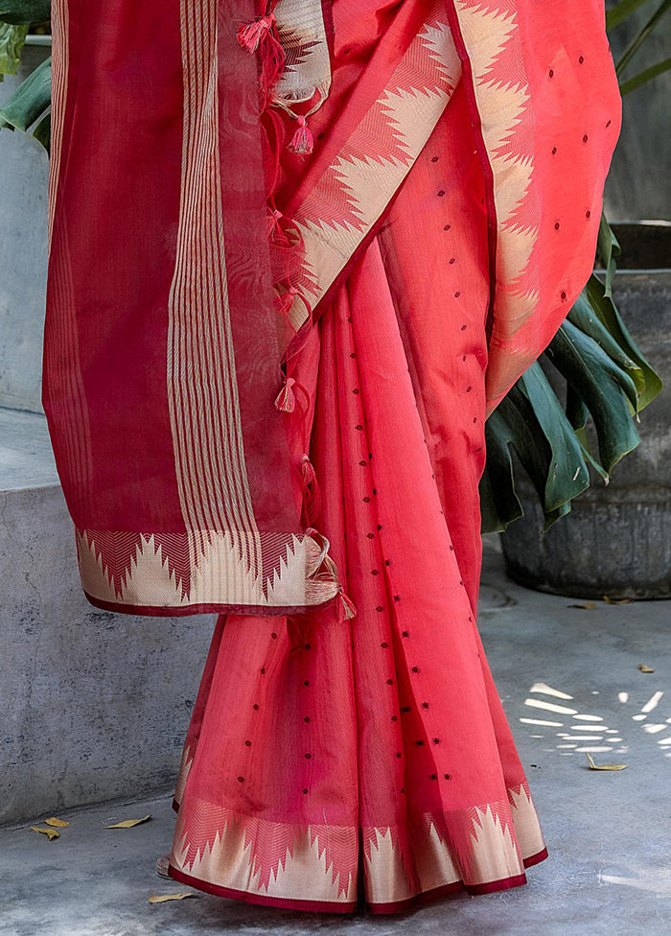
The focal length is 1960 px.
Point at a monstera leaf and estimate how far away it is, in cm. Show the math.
Pixel: (564, 427)
Endpoints: (500, 530), (615, 240)
Apparent size = √((615 − 500)² + (530 − 240)²) = 312 px
Physical size ≈ 38.0 cm
Distance from the camera = focal length × physical size ÷ apparent size = 1960 × 38.0 ÷ 312 = 238.7 cm
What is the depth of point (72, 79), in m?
1.815
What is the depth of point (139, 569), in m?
1.800
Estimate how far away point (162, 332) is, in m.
1.772
